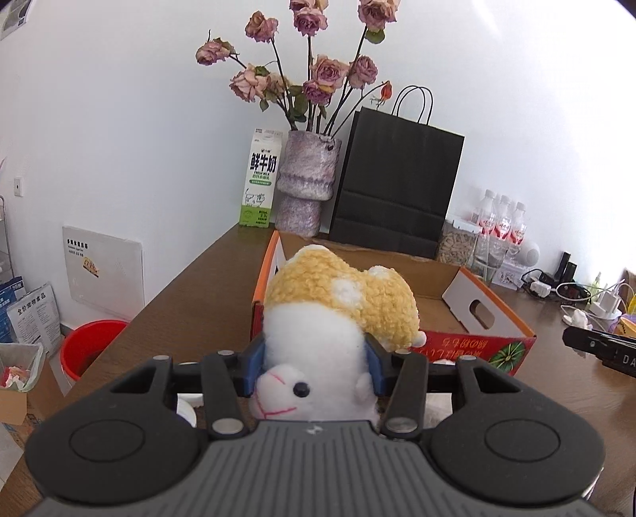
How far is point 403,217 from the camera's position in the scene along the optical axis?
657 mm

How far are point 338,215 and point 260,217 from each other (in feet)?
0.606

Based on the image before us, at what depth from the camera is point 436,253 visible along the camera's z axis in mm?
699

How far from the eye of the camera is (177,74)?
646 mm

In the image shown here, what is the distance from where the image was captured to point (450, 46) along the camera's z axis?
1.898 feet

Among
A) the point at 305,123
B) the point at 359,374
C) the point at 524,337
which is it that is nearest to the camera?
the point at 359,374

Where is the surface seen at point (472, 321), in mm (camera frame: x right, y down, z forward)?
(239, 85, 404)

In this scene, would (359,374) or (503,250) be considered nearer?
(359,374)

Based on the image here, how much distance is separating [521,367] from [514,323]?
0.281ft

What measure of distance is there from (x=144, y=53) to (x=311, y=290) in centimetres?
95.9

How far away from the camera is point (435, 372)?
0.096m

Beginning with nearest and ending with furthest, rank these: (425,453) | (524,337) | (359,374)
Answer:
(425,453), (359,374), (524,337)

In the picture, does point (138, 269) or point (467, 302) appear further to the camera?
point (138, 269)

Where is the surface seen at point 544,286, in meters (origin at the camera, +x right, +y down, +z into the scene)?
(0.641, 0.058, 0.651)

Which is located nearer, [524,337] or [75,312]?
[524,337]

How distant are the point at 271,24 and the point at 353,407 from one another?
2.072ft

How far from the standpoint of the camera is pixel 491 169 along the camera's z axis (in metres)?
0.697

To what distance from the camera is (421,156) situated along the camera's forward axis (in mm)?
611

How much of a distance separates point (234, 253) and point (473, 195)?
2.115 ft

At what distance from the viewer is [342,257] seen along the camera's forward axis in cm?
46.9

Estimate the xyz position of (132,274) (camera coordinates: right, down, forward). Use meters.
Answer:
(-0.624, 0.029, 0.876)

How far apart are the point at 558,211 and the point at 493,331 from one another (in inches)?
27.72

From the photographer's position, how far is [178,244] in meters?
0.832
